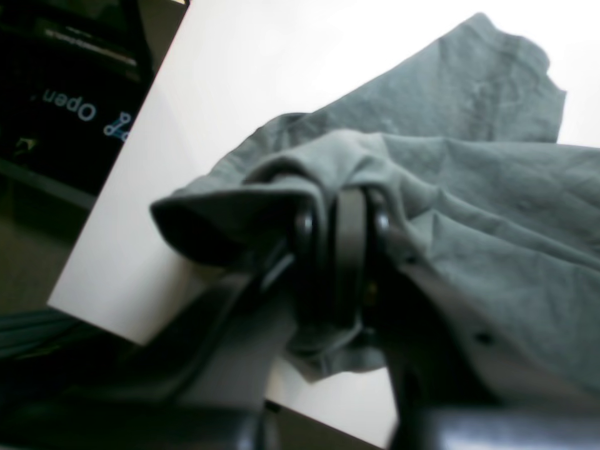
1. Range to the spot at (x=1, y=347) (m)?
The camera is 0.561 m from the spot at (x=1, y=347).
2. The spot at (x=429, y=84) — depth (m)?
About 0.253 m.
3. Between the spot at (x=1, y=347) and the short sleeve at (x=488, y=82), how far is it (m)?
That's roughly 0.746 m.
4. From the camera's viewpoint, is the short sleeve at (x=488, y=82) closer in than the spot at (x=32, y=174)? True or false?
true
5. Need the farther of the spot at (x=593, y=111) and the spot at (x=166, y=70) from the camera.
The spot at (x=166, y=70), by depth.
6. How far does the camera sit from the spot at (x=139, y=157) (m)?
That's 0.298 m.
